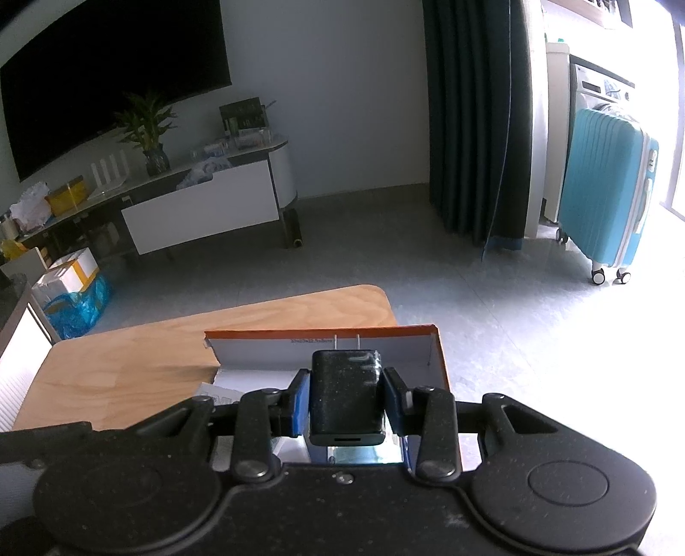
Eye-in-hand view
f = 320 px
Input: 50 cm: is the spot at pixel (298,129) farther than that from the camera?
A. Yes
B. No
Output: A.
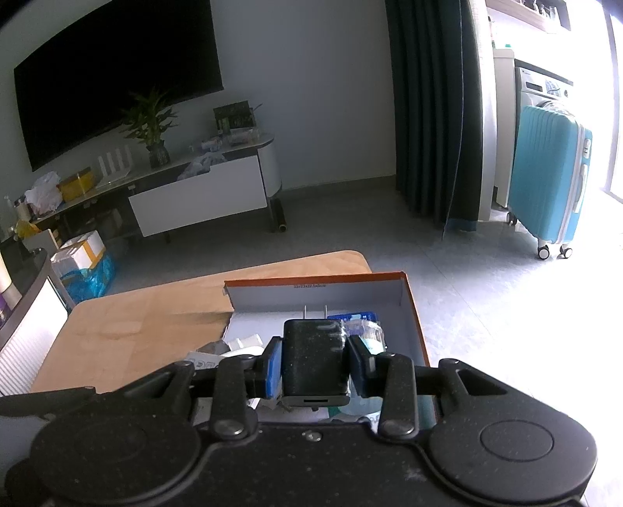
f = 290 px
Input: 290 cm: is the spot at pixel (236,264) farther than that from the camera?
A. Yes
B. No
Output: B.
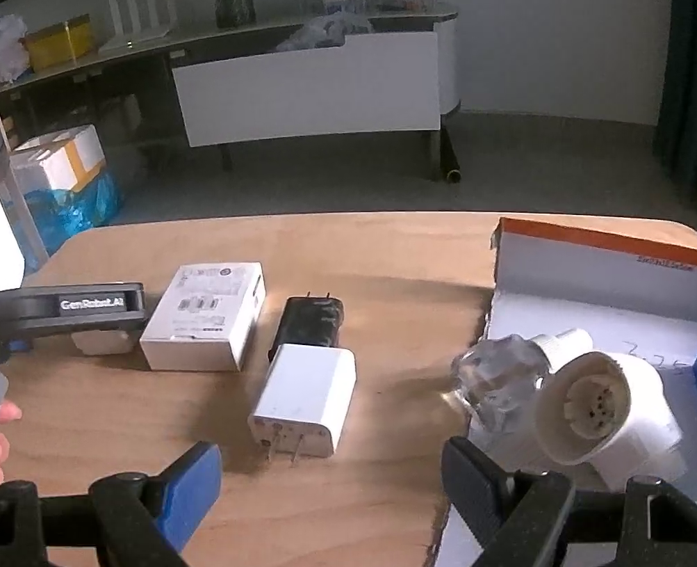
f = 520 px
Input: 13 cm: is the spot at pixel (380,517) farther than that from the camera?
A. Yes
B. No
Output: A.
